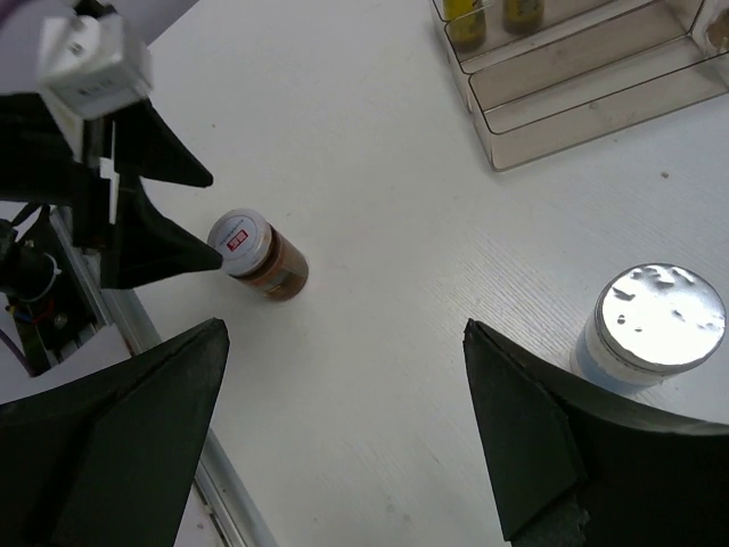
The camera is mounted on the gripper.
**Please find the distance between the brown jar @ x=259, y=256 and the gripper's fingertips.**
10 in

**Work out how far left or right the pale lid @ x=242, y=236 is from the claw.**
4 in left

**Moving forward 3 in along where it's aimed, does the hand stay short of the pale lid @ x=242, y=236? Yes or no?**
yes

